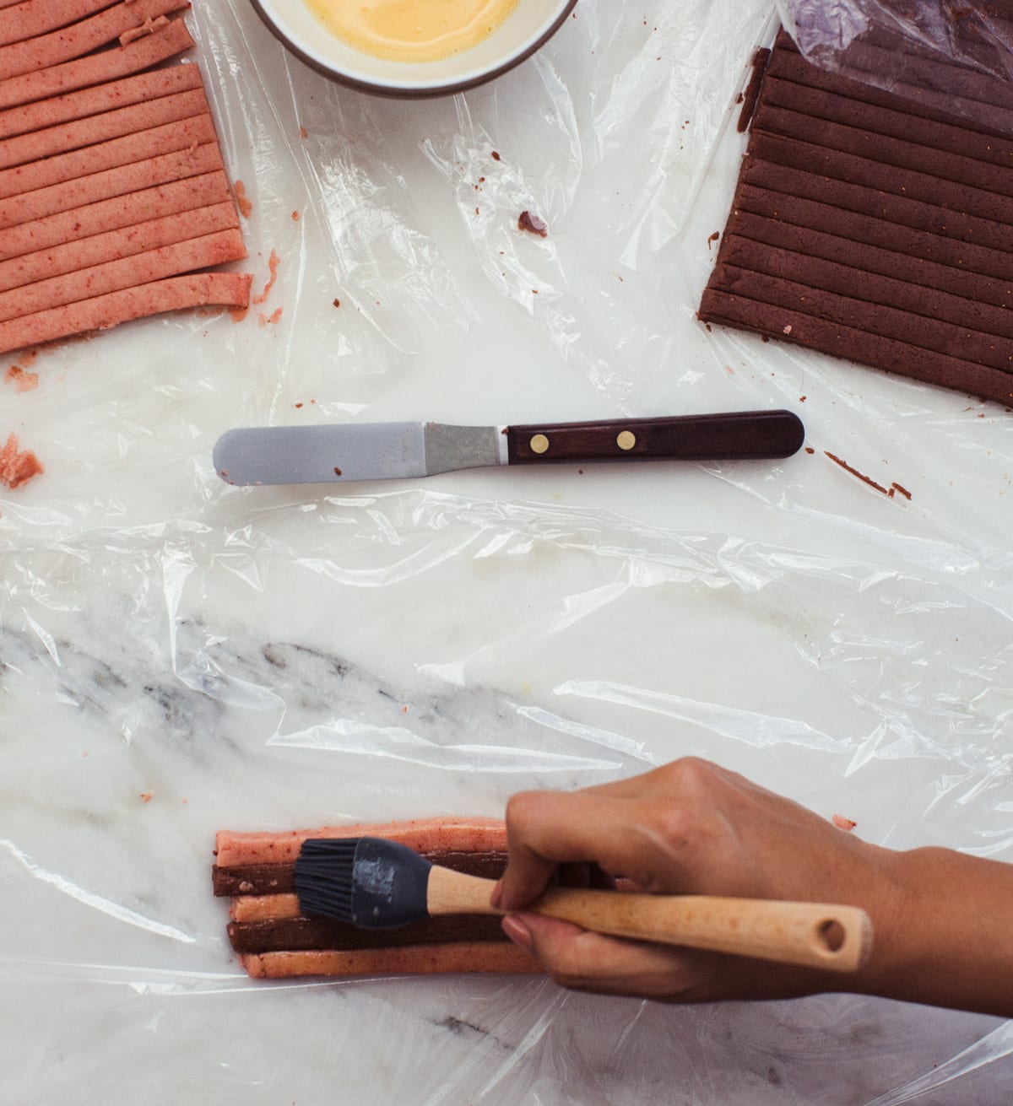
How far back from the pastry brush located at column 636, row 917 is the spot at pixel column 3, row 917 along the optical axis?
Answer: I'd say 12.8 centimeters.
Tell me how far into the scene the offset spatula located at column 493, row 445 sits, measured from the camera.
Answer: Roughly 55.0 centimeters from the viewpoint.
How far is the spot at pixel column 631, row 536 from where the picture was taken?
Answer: Close to 56.2 centimeters.
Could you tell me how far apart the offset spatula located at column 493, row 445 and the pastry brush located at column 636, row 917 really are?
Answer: Best guess: 20.3 centimeters.
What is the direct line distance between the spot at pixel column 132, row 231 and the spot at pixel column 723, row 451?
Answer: It's about 24.1 centimeters.
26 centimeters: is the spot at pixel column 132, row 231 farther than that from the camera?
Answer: yes
